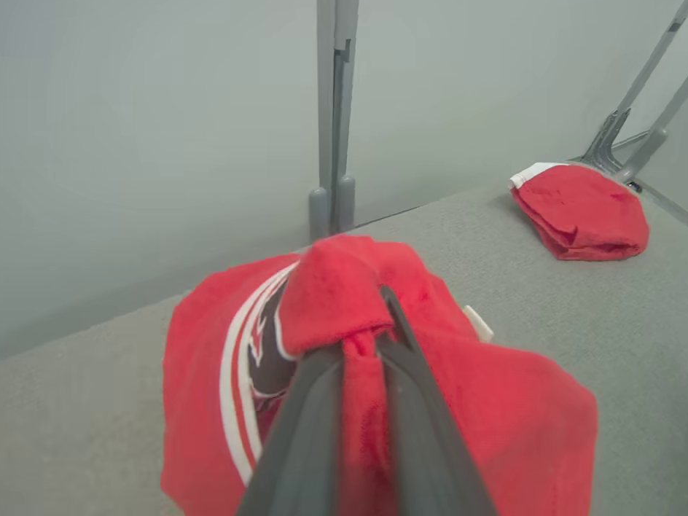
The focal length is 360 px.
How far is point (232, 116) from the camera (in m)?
0.52
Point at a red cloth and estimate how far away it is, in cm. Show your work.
Pixel: (582, 208)
Edges: (558, 164), (608, 259)
Span in the image = sqrt((608 - 558)^2 + (259 - 164)^2) = 107 px
Real span: about 14.8 cm
Distance = focal length * real span / span in the image = 360 * 14.8 / 107 = 49.8 cm
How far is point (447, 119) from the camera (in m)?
0.78
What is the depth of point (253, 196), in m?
0.65
